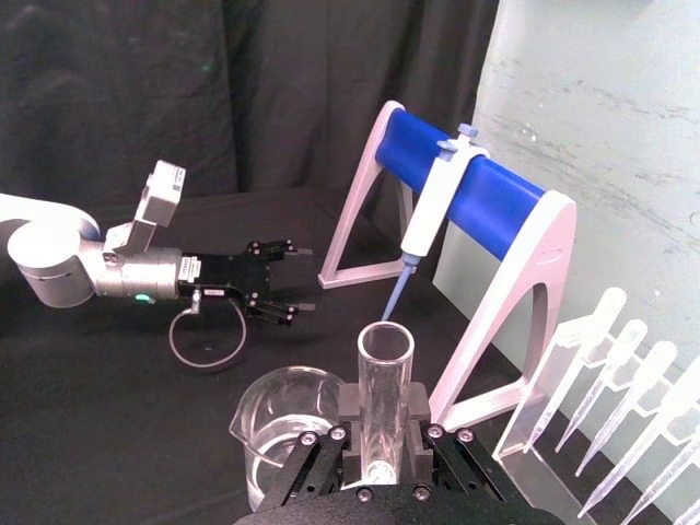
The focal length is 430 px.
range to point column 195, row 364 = 47.7 cm
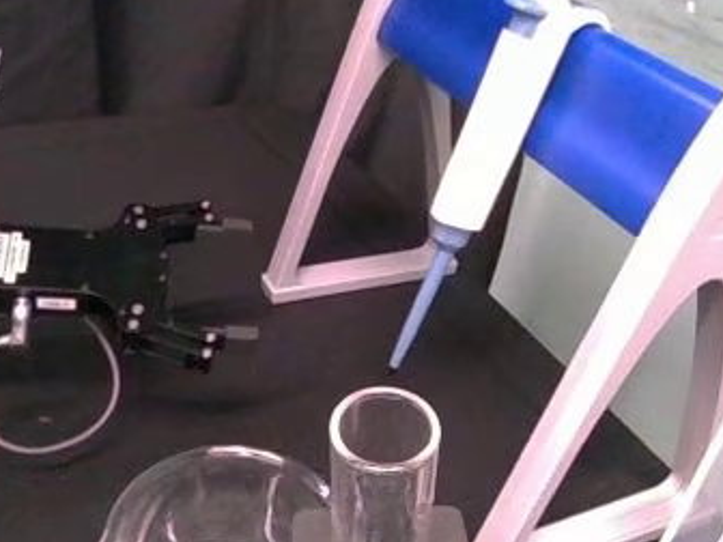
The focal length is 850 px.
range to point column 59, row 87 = 82.6 cm
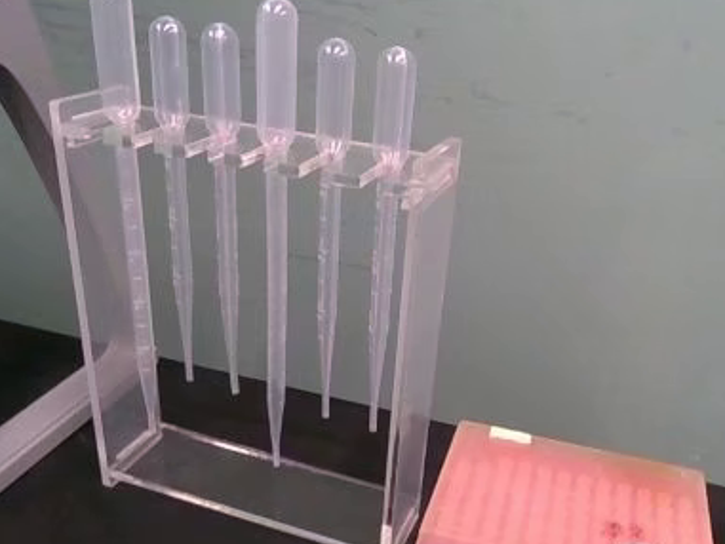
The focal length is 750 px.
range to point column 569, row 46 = 61.5 cm
